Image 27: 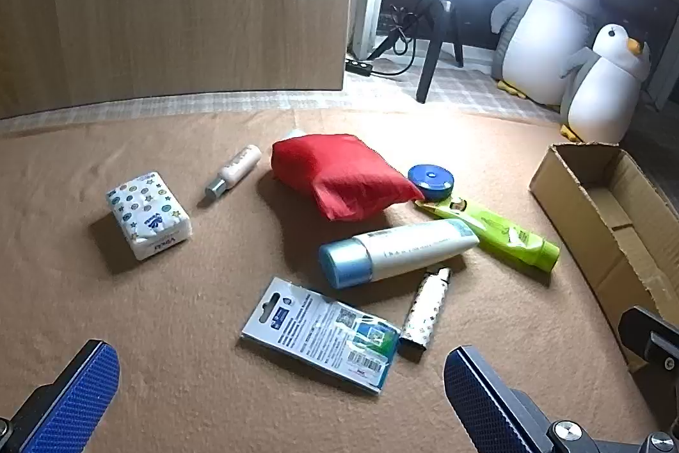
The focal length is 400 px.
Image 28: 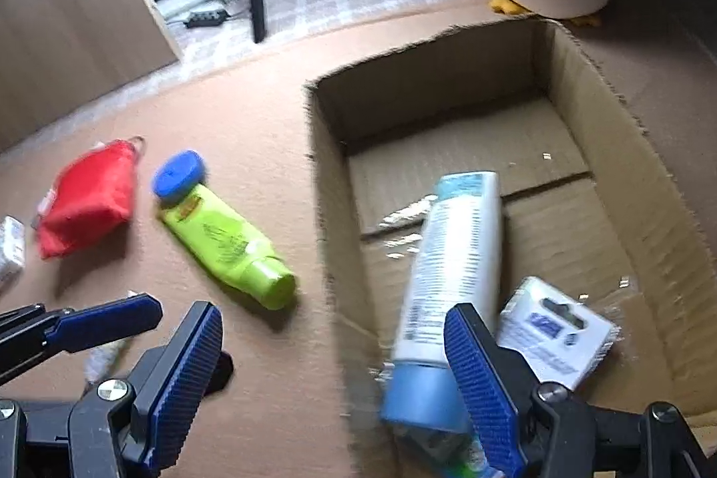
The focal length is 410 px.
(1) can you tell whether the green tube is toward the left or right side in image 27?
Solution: right
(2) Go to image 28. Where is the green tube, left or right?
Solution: left
